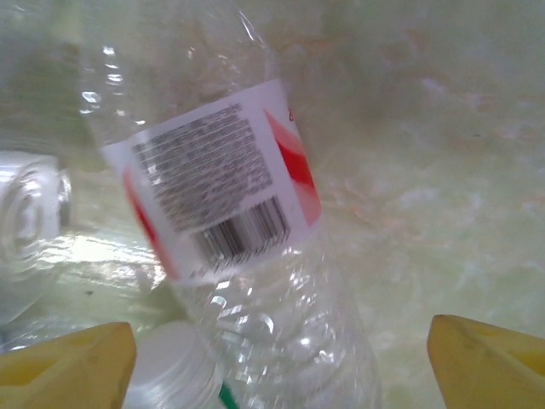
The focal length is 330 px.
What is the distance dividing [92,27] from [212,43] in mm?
47

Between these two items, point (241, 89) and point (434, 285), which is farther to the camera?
point (434, 285)

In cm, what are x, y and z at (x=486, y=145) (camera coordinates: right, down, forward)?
(10.9, -3.1, 17.0)

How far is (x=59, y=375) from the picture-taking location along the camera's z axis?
0.210 feet

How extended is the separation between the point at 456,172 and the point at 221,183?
0.135 meters

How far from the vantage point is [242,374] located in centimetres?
18.5

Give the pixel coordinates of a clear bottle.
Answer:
(226,192)

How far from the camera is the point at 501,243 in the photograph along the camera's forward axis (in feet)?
0.622

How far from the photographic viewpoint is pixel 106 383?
80mm

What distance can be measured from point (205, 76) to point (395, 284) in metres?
0.147

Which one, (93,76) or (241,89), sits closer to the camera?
(241,89)

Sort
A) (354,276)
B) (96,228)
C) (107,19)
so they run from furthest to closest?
(354,276), (96,228), (107,19)

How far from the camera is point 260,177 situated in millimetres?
97

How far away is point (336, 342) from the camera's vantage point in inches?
7.53

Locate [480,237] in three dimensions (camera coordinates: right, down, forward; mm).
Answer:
(117, 18, 186)

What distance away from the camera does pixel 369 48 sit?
147 millimetres

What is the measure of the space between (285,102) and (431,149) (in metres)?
0.097

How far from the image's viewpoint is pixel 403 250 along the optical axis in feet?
0.596
